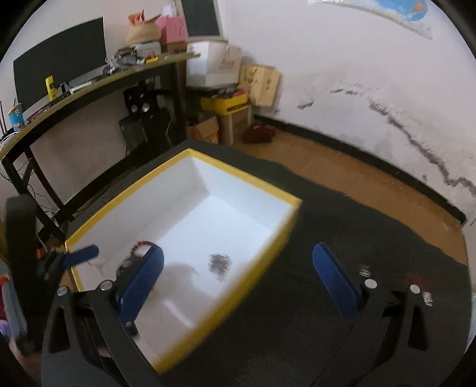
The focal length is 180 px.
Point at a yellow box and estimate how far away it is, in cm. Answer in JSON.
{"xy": [223, 106], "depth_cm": 115.2}
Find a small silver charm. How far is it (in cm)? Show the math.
Location: (219, 265)
Edges: (208, 266), (229, 268)
Apparent size = √((229 − 208)² + (268 − 266)²) = 21 px
Physical size ≈ 3.4 cm
Distance from the camera = focal length × physical size ÷ apparent size = 180 × 3.4 ÷ 21 = 29.1 cm
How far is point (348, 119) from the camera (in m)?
1.162
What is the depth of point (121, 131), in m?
1.081
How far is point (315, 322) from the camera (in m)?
0.212
